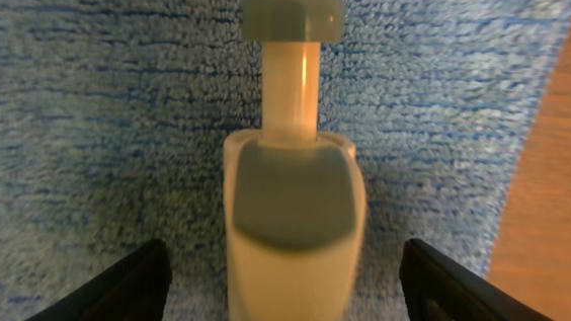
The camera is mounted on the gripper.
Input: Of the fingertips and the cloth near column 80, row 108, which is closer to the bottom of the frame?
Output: The fingertips
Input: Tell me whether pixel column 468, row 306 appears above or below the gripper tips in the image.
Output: Below
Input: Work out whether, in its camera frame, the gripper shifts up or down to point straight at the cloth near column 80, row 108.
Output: Up
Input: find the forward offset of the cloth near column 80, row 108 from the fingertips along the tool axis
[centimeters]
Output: About 1.2 cm
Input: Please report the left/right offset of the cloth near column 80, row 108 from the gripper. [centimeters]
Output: 5.6 cm to the left
